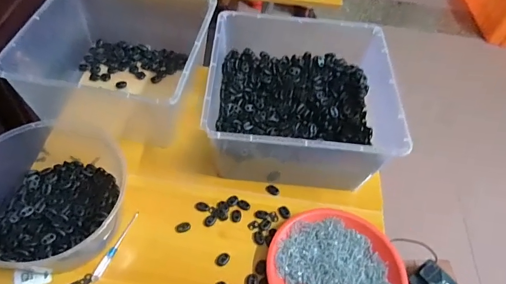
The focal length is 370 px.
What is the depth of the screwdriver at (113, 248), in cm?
55.7
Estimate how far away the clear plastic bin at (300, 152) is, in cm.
65.4
